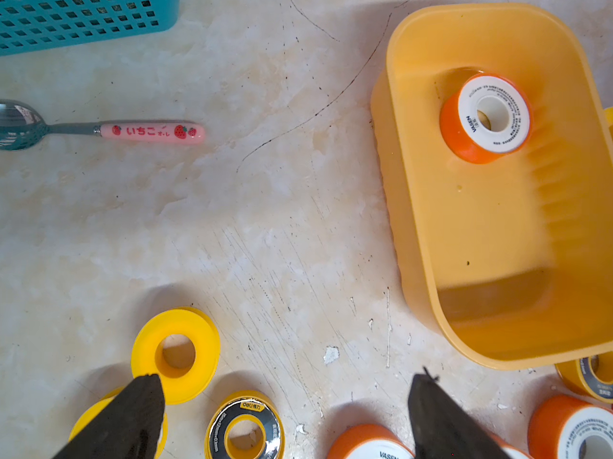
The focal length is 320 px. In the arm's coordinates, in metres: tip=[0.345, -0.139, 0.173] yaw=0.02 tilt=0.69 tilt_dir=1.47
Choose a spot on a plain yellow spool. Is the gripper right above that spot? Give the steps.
Plain yellow spool: pixel (186, 322)
Where the gripper would land: (257, 331)
Gap right in the image ≈ -0.051 m
Gap up in the image ≈ 0.009 m
Image right, in the arm's axes = (cos(yaw), sin(yaw)) = (cos(0.02), sin(0.02)) = (1.000, 0.020)
Image up, in the arm's axes = (-sin(yaw), cos(yaw)) = (-0.020, 1.000)
Move = gap right × image right + gap up × image up = -0.051 × (1.000, 0.020) + 0.009 × (-0.020, 1.000) = (-0.051, 0.008) m
Target = tip + move = (0.345, -0.139) + (-0.051, 0.008) = (0.294, -0.131) m
Length of the move = √((-0.051)² + 0.008²) = 0.052 m
Lined up (within 0.02 m)? 0.052 ≥ 0.02, so no
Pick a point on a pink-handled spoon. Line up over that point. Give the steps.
Pink-handled spoon: pixel (4, 124)
Where the gripper would land: (257, 331)
Gap right in the image ≈ -0.190 m
Gap up in the image ≈ 0.141 m
Image right, in the arm's axes = (cos(yaw), sin(yaw)) = (cos(0.02), sin(0.02)) = (1.000, 0.020)
Image up, in the arm's axes = (-sin(yaw), cos(yaw)) = (-0.020, 1.000)
Move = gap right × image right + gap up × image up = -0.190 × (1.000, 0.020) + 0.141 × (-0.020, 1.000) = (-0.193, 0.137) m
Target = tip + move = (0.345, -0.139) + (-0.193, 0.137) = (0.152, -0.002) m
Length of the move = √((-0.193)² + 0.137²) = 0.237 m
Already lined up (within 0.02 m)? 0.237 ≥ 0.02, so no
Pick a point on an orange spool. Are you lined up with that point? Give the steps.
Orange spool: pixel (583, 443)
Where the gripper would land: (257, 331)
Gap right in the image ≈ 0.242 m
Gap up in the image ≈ -0.078 m
Image right, in the arm's axes = (cos(yaw), sin(yaw)) = (cos(0.02), sin(0.02)) = (1.000, 0.020)
Image up, in the arm's axes = (-sin(yaw), cos(yaw)) = (-0.020, 1.000)
Move = gap right × image right + gap up × image up = 0.242 × (1.000, 0.020) + (-0.078) × (-0.020, 1.000) = (0.244, -0.073) m
Target = tip + move = (0.345, -0.139) + (0.244, -0.073) = (0.589, -0.212) m
Length of the move = √(0.244² + (-0.073)²) = 0.255 m
Lined up (within 0.02 m)? 0.255 ≥ 0.02, so no
